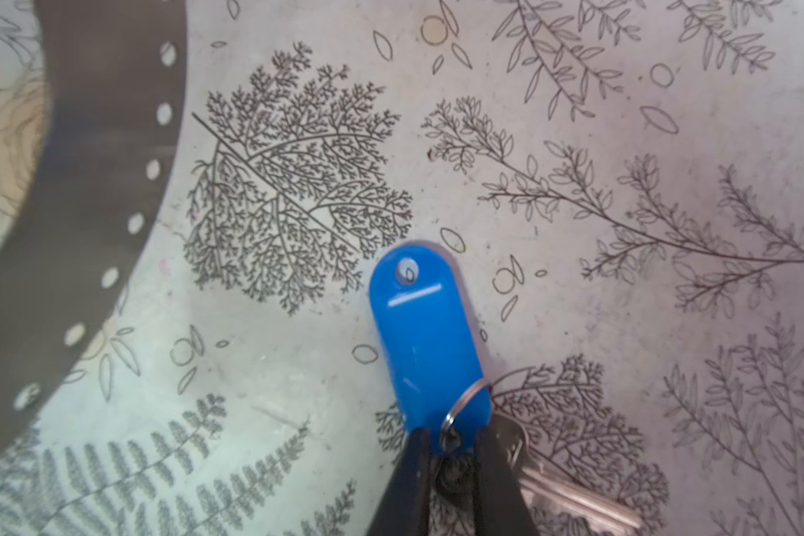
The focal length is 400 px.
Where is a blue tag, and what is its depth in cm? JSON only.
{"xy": [413, 287], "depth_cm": 9.7}
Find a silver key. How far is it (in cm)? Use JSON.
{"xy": [551, 492], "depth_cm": 10.1}
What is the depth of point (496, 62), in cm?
10.6
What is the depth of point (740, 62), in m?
0.11
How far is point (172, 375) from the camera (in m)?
0.10
